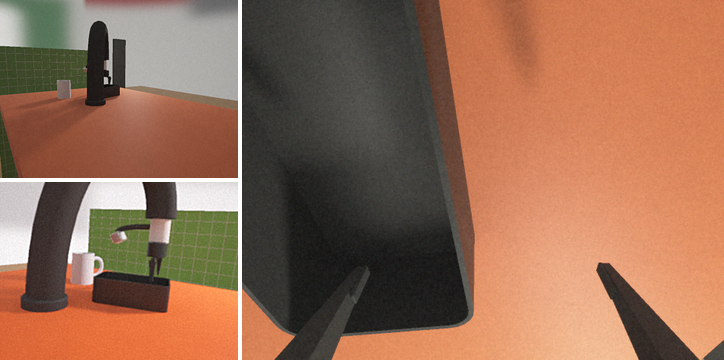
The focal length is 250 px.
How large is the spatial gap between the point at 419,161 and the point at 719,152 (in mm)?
173

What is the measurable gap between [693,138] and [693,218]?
6.3 cm

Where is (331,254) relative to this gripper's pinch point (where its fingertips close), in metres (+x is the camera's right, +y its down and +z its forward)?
(-0.104, 0.010, 0.053)

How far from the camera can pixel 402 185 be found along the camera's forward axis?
149 millimetres

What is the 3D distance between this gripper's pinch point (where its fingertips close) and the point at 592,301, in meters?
0.15

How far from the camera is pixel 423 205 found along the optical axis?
15.7cm

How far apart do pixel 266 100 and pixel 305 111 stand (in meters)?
0.02

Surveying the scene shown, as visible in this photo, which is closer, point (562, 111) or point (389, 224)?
point (562, 111)

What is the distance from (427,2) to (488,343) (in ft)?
0.90

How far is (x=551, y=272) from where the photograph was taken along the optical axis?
19.5 centimetres

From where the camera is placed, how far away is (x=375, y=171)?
0.472 feet

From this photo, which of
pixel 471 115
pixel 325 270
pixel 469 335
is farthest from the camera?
pixel 469 335

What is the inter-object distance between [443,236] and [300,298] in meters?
0.09

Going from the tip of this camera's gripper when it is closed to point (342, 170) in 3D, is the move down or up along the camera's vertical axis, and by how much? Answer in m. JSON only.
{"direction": "up", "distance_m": 0.048}

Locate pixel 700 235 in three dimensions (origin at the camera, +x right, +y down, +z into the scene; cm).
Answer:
(15.5, 3.9, 17.9)

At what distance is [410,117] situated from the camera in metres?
0.13

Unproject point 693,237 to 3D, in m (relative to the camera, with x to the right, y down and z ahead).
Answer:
(0.151, 0.042, 0.180)

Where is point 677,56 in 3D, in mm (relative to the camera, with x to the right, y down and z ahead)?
(93, -59, 120)

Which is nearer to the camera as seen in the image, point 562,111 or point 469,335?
point 562,111

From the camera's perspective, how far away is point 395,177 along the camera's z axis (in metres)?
0.15

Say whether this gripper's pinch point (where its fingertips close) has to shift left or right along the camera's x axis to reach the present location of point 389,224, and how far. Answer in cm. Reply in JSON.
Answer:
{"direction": "left", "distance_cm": 6.1}

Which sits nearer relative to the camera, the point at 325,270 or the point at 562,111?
the point at 562,111

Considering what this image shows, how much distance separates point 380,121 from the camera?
0.13 meters

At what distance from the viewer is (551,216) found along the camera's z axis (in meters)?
0.17

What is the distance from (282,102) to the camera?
123 millimetres

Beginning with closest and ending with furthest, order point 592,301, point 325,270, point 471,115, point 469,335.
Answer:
point 471,115 < point 325,270 < point 592,301 < point 469,335
